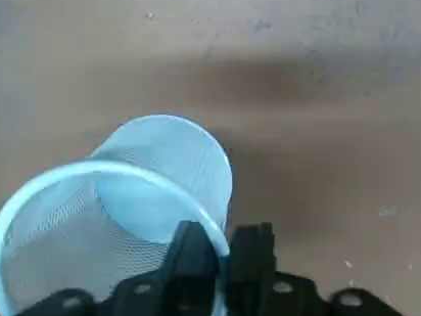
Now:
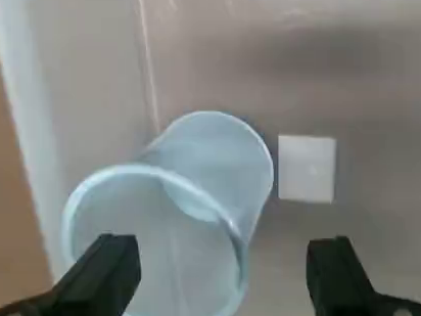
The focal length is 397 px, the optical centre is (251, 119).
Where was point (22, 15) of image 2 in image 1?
out of view
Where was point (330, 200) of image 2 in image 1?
out of view
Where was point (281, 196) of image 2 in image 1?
out of view
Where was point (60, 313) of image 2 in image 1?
on the gripper
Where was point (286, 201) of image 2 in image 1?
out of view
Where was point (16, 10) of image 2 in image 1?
out of view
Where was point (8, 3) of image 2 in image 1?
out of view
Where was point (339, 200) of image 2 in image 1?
out of view
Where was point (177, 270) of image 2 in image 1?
out of view
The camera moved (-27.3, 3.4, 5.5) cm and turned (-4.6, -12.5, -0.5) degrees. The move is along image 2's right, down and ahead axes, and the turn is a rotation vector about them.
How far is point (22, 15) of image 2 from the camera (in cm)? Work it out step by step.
Match in image 1: out of view, so can't triangulate
Depth by eye ≈ 23.1 cm
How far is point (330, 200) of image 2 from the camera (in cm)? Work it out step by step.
Match in image 1: out of view, so can't triangulate
Depth by eye ≈ 25.8 cm
